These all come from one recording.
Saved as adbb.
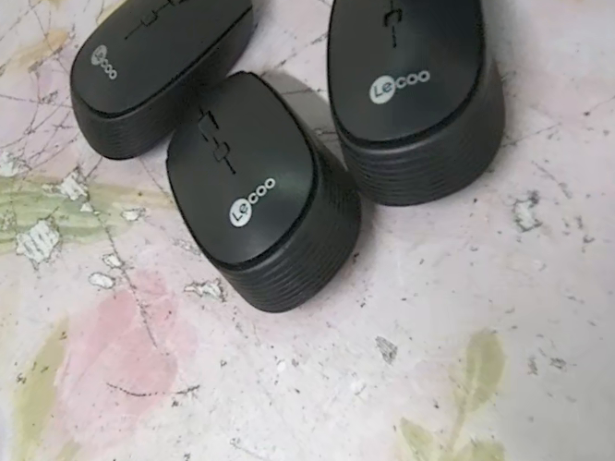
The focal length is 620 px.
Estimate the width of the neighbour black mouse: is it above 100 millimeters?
no
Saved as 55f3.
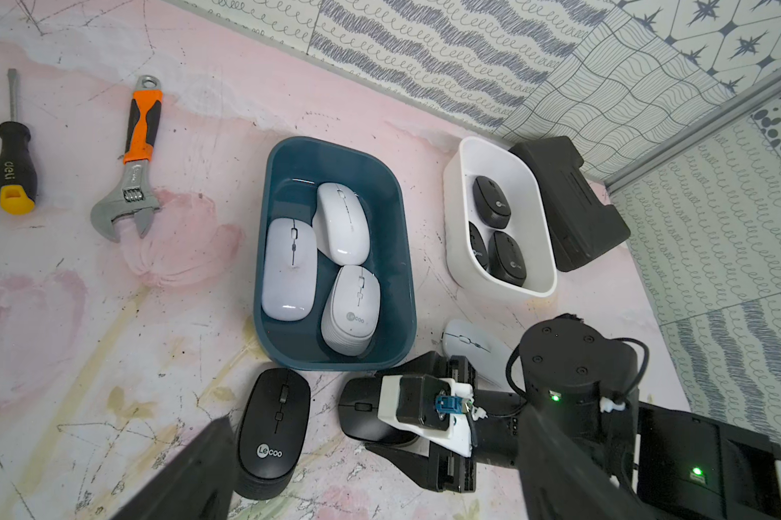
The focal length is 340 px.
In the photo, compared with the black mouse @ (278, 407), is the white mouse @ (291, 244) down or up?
up
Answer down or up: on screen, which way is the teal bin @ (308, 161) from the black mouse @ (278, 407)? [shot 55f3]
up
